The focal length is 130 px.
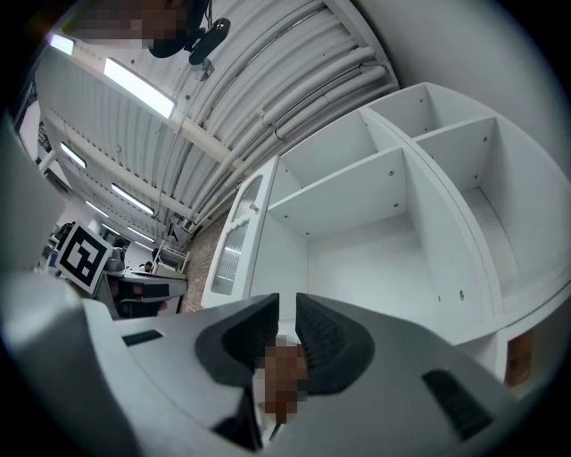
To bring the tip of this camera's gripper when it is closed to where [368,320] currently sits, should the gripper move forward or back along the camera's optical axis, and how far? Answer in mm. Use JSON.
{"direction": "back", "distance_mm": 48}

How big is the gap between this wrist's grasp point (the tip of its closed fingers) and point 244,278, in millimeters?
227

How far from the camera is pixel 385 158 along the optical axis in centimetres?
22.8

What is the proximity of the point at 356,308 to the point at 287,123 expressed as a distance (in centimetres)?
126.6

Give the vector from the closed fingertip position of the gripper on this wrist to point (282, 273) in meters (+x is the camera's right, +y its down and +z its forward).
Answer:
(-0.008, 0.086, 0.289)

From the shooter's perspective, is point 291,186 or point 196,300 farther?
point 196,300

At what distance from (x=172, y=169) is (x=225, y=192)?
133.9 cm

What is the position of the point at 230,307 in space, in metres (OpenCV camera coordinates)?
(-0.037, 0.052, 0.077)

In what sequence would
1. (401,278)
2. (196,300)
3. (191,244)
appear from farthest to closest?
(191,244) > (196,300) > (401,278)

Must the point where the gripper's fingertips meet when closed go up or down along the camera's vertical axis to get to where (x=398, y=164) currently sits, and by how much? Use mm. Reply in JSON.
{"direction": "up", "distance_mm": 191}

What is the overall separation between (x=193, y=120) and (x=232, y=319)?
7.115ft

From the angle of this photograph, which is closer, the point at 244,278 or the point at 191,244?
the point at 244,278

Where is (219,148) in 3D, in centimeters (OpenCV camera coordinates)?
(-84.8, -99.8, 146.0)

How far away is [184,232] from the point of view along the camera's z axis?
3.20 meters

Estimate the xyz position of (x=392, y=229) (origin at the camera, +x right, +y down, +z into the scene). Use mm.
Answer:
(329, 7, 362)

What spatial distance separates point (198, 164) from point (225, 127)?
0.87m

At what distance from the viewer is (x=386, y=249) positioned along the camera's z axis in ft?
1.15

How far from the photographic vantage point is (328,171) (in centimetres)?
61.4

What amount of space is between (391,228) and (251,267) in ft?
1.41

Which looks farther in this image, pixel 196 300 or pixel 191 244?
pixel 191 244

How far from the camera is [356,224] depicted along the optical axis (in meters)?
0.44

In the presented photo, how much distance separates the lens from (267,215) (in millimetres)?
417

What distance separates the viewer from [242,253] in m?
0.37

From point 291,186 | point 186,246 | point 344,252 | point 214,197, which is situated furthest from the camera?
point 186,246

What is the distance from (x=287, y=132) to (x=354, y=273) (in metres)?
1.16

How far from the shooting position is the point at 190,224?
292.8cm

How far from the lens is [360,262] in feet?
1.27
